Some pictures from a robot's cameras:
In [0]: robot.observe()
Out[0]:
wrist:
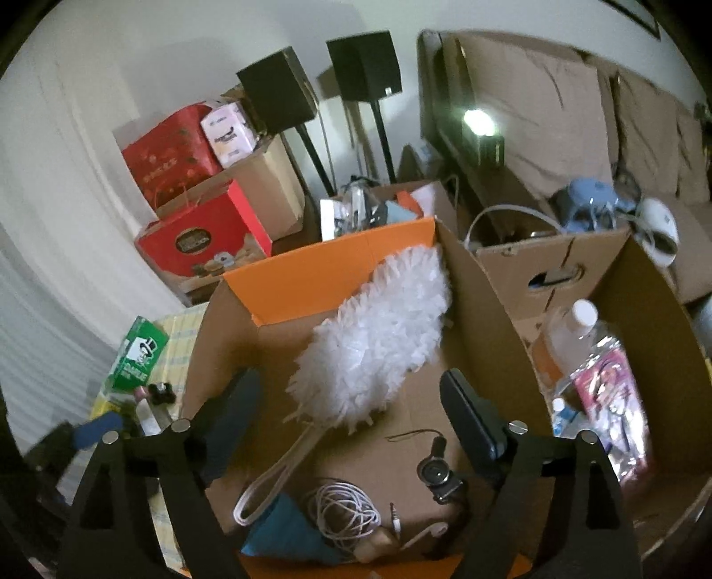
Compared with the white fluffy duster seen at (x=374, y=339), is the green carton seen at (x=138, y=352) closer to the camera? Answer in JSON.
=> {"estimate": false}
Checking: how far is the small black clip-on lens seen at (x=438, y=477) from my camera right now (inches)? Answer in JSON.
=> {"estimate_in": 7.0}
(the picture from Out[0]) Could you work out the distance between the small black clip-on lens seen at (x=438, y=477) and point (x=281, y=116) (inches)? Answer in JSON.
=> {"estimate_in": 30.7}
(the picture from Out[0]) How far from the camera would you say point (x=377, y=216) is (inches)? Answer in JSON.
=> {"estimate_in": 25.1}
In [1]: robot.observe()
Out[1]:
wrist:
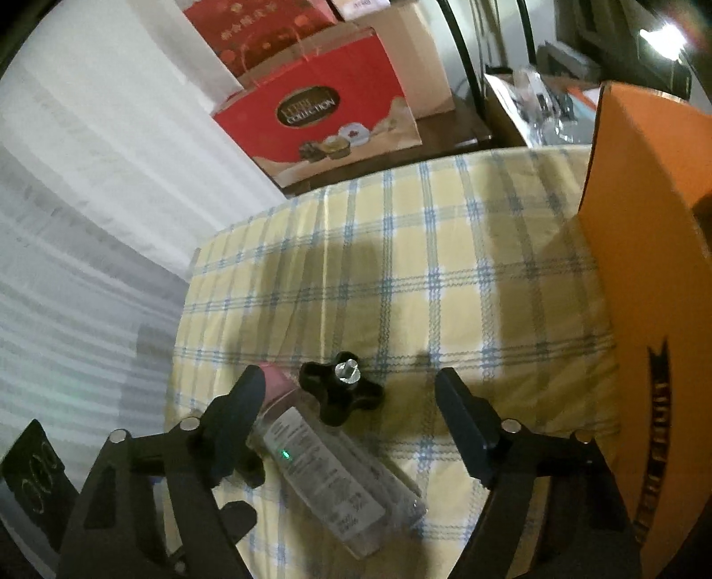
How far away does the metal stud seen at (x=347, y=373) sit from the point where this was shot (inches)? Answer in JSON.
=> {"estimate_in": 5.1}
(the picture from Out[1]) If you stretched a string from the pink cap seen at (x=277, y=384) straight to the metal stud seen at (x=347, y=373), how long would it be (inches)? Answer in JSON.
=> {"estimate_in": 1.7}
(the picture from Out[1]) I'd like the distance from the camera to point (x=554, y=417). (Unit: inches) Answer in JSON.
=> {"estimate_in": 3.8}
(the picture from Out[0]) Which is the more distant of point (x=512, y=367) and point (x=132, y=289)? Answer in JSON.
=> {"estimate": "point (x=132, y=289)"}
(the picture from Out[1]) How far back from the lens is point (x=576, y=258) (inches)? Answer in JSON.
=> {"estimate_in": 4.6}
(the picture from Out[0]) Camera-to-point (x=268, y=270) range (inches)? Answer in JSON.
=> {"estimate_in": 10.8}
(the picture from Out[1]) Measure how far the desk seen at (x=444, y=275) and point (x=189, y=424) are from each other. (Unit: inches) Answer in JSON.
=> {"estimate_in": 5.7}
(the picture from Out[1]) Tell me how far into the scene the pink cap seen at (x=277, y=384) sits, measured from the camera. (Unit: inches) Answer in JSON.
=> {"estimate_in": 5.7}
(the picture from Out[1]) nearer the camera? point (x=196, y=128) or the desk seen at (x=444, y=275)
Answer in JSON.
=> {"estimate": "desk seen at (x=444, y=275)"}
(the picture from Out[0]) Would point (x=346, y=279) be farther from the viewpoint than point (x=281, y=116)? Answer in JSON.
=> {"estimate": false}
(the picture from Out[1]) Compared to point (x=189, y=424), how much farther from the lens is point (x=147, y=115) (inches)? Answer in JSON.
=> {"estimate_in": 5.9}
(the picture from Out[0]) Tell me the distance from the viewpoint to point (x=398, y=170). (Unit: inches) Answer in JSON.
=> {"estimate_in": 39.6}
